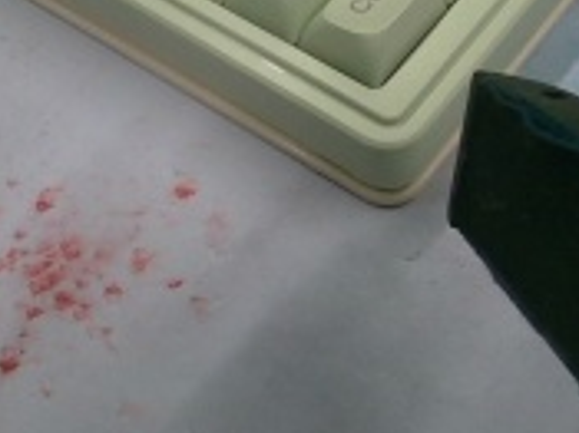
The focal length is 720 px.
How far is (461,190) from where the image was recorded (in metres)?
0.110

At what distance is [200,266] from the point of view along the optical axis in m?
0.144

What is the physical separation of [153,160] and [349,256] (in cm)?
4.8

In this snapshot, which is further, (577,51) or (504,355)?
(577,51)

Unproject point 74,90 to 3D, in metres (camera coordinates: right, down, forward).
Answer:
(-0.052, -0.031, 0.168)

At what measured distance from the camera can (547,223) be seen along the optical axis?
3.72 inches

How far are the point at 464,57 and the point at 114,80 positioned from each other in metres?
0.081

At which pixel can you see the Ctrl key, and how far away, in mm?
(375, 1), 132 mm

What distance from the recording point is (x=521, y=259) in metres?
0.100

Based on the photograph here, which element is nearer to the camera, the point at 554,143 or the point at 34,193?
the point at 554,143

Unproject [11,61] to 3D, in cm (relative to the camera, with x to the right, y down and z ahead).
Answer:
(-7.2, -4.0, 17.6)

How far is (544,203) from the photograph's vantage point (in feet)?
0.310

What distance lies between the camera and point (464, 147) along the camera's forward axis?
108mm

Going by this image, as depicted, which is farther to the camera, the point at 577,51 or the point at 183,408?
the point at 577,51

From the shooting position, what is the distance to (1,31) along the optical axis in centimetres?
18.1

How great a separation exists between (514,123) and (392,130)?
0.034m

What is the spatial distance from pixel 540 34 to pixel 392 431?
0.086 m

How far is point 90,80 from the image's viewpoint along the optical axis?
16.9 centimetres
